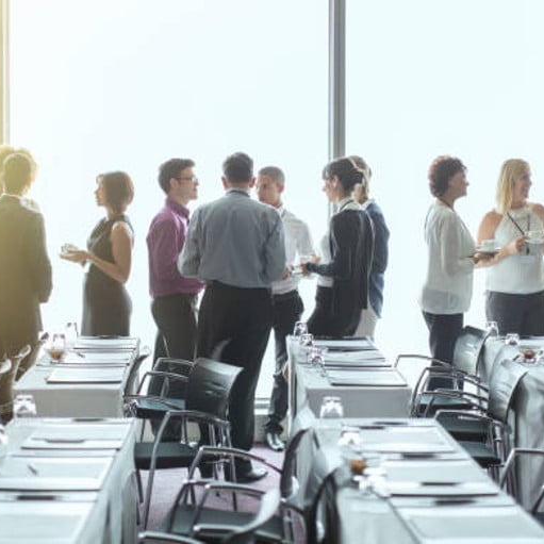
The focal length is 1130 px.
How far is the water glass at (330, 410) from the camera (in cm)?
376.8
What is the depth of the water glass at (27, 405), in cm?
383.2
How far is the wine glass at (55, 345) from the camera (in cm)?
544.5
